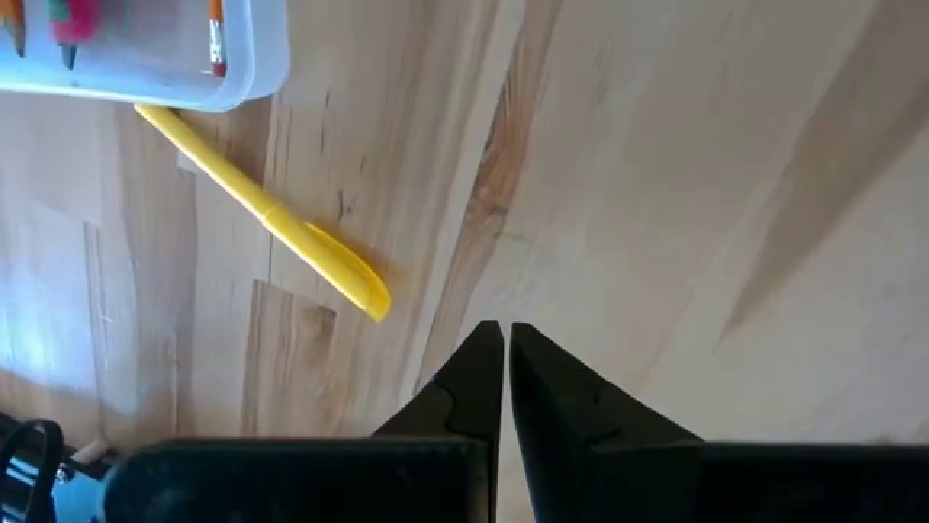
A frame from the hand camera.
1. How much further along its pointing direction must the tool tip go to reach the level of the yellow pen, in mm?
Around 98 millimetres.
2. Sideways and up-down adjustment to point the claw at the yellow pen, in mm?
97 millimetres to the left; 9 millimetres up.
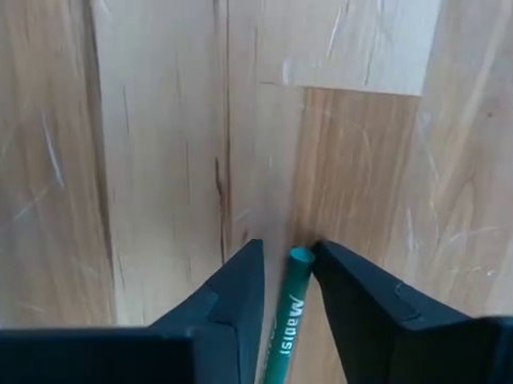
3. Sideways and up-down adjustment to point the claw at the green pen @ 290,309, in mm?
1 millimetre to the left; 16 millimetres down.
